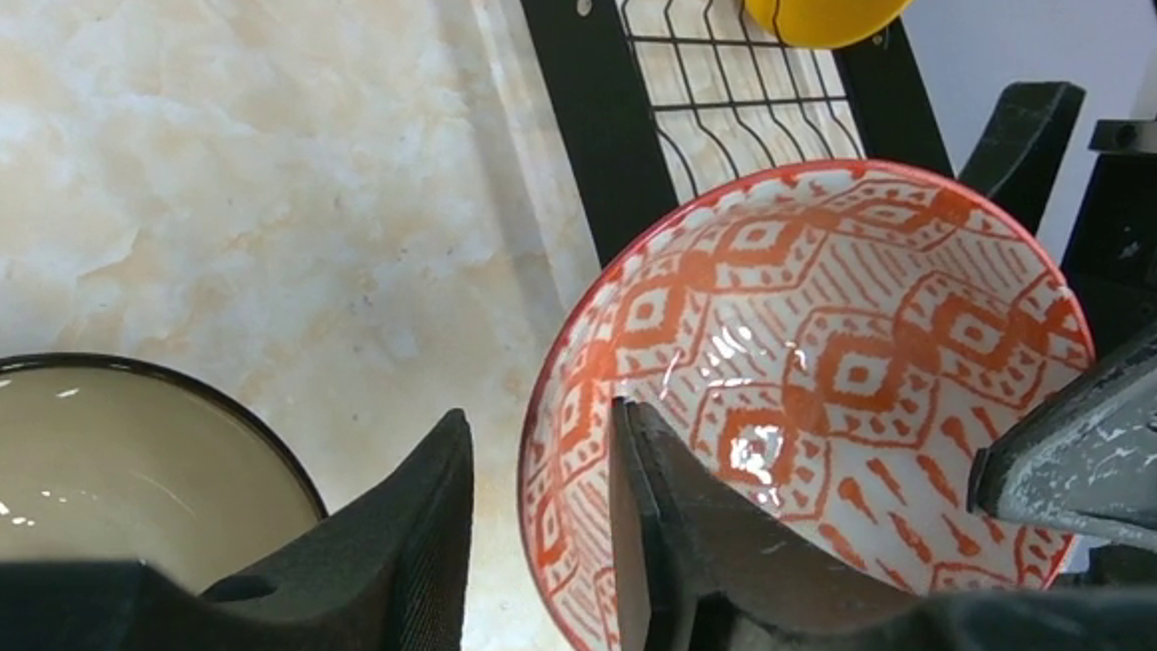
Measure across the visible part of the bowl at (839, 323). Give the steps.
Real size ≈ 10.5 cm
Edges: (518, 470), (1088, 335)
Apparent size = sqrt((1088 - 518)^2 + (470 - 335)^2) = 586 px
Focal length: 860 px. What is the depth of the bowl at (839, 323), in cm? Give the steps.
Depth = focal length * real size / apparent size = 860 * 10.5 / 586 = 15.4 cm
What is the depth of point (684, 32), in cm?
50.4
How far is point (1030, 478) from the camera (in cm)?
15.6
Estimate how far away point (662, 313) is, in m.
0.15
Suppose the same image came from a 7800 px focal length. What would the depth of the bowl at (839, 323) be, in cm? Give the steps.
Depth = focal length * real size / apparent size = 7800 * 10.5 / 586 = 139.8 cm
